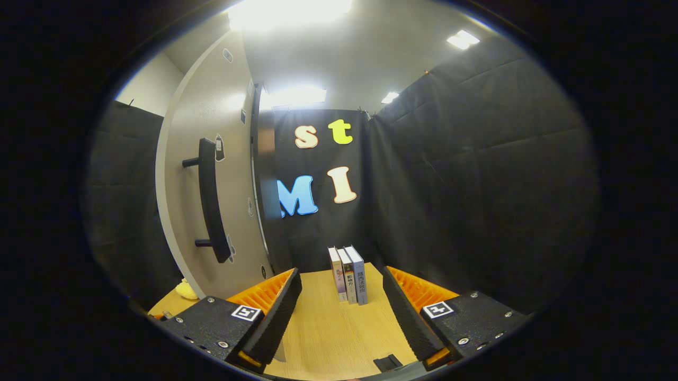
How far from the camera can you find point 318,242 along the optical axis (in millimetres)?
1117

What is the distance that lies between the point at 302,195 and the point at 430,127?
94.2cm

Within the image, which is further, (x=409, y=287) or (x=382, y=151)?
(x=382, y=151)

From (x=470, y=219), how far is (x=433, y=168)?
1.162 feet

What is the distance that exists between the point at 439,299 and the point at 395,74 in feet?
9.54

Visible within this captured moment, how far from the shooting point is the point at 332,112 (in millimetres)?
1361

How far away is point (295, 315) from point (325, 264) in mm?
607

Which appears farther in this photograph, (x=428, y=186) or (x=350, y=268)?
(x=428, y=186)

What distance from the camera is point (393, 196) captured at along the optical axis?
1.11 metres

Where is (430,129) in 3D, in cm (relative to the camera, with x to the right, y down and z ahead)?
(47.2, -38.4, 73.7)

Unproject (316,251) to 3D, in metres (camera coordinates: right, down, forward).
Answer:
(-0.161, 0.441, 1.104)

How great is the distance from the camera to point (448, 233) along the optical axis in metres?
0.68

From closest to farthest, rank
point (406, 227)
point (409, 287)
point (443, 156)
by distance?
point (409, 287) < point (443, 156) < point (406, 227)

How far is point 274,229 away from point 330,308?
1.366 feet

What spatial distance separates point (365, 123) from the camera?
4.612ft

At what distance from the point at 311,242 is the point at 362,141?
98.2cm

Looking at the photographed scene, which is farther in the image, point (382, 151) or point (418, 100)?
point (382, 151)

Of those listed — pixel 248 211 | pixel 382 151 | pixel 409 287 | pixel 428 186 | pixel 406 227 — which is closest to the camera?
pixel 409 287

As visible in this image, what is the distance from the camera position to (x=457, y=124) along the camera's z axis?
1.854 feet

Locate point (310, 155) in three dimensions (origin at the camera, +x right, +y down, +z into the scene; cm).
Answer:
(-22.4, -33.3, 123.5)

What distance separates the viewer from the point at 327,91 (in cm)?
237.3

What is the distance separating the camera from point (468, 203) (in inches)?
22.64

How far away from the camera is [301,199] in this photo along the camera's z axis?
3.802ft
